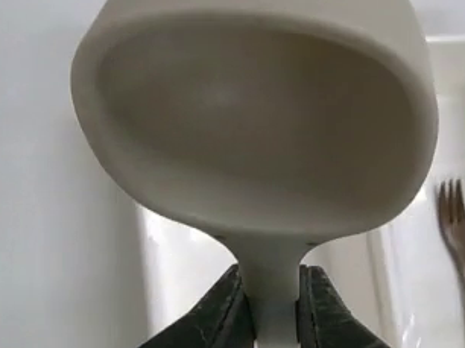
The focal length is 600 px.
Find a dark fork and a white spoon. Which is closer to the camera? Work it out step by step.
Dark fork: pixel (453, 219), depth ≈ 45.8 cm
White spoon: pixel (251, 78), depth ≈ 11.0 cm
Comparison: 11.0 < 45.8
Answer: white spoon
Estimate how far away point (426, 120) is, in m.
0.103
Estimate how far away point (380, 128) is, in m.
0.111
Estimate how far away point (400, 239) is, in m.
0.447
